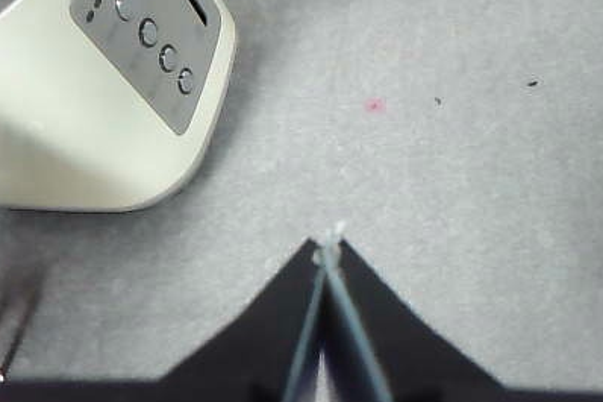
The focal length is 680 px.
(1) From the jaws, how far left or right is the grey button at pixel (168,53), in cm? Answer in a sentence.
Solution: The left/right gap between the gripper fingers and the grey button at pixel (168,53) measures 8.3 cm left.
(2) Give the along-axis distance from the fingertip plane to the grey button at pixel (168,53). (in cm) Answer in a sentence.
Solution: The approach-axis offset between the TCP and the grey button at pixel (168,53) is 21.3 cm.
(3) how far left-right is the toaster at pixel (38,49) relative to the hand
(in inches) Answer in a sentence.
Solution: The lateral shift required before the jaws line up with the toaster at pixel (38,49) is 4.6 in left.
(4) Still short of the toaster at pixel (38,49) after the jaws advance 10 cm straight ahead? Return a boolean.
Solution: True
